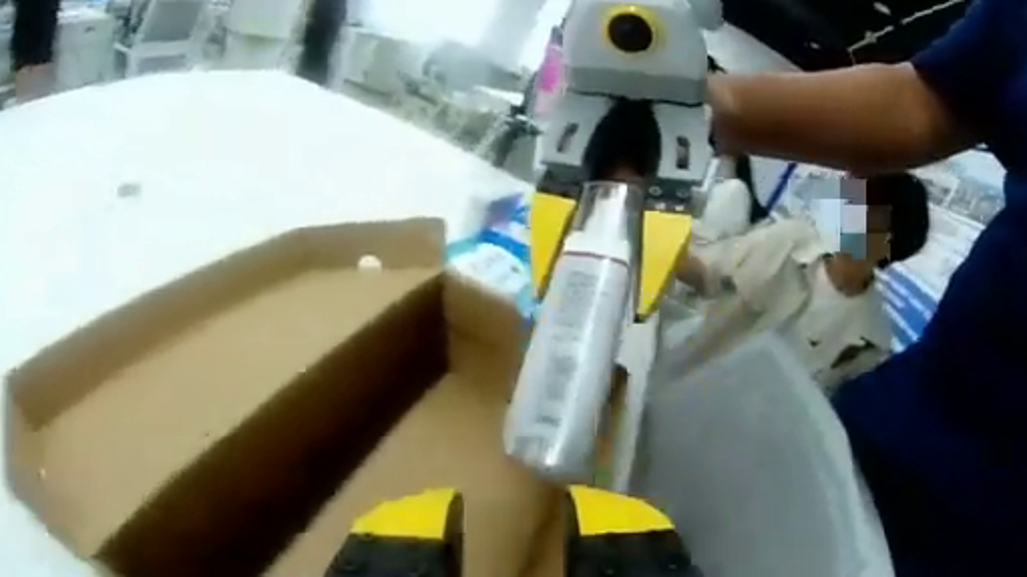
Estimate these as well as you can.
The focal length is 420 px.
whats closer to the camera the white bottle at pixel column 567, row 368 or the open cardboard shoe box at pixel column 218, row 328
white bottle
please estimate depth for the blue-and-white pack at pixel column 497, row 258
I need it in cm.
47.7
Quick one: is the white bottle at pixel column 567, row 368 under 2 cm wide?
no
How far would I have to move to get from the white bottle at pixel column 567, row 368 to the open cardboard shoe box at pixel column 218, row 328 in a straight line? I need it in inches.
9.7
